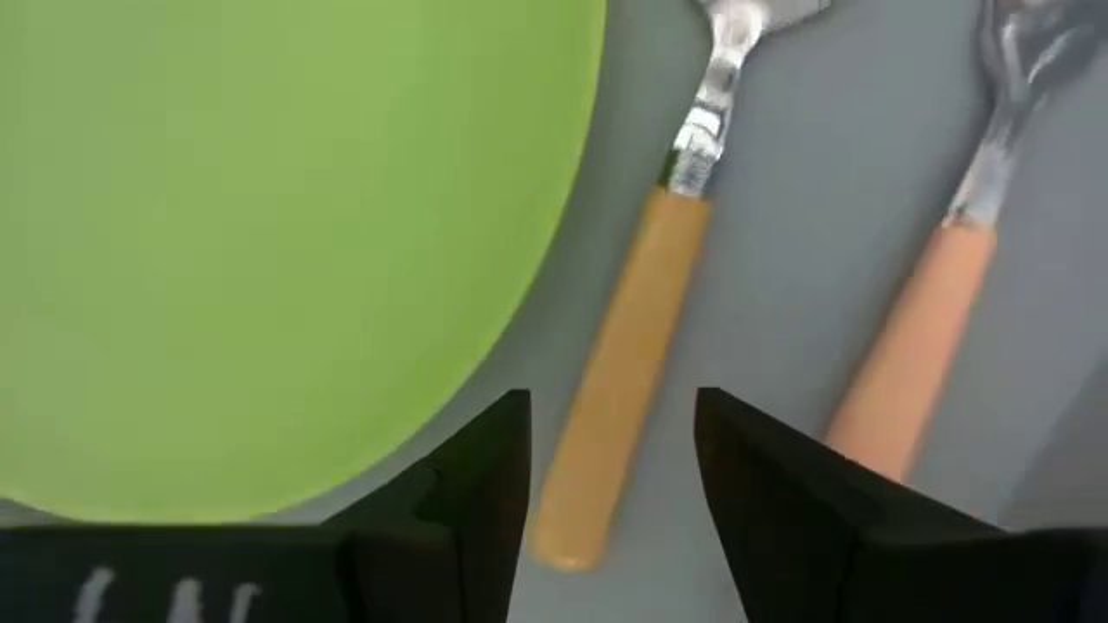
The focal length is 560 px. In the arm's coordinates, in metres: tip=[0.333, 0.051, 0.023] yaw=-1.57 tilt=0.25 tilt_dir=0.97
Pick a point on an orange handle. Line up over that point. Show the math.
Orange handle: at (878, 424)
Going straight down, the gripper lands at: (621, 374)
Gap right in the image ≈ 0.056 m
Gap up in the image ≈ -0.007 m
Image right, in the arm's axes = (cos(yaw), sin(yaw)) = (cos(-1.57), sin(-1.57)) = (0.001, -1.000)
Image up, in the arm's axes = (-sin(yaw), cos(yaw)) = (1.000, 0.001)
Move = gap right × image right + gap up × image up = 0.056 × (0.001, -1.000) + (-0.007) × (1.000, 0.001) = (-0.007, -0.056) m
Target = tip + move = (0.333, 0.051) + (-0.007, -0.056) = (0.326, -0.005) m
Length of the move = √((-0.007)² + (-0.056)²) = 0.056 m
Lined up already (within 0.02 m)? 0.056 ≥ 0.02, so no
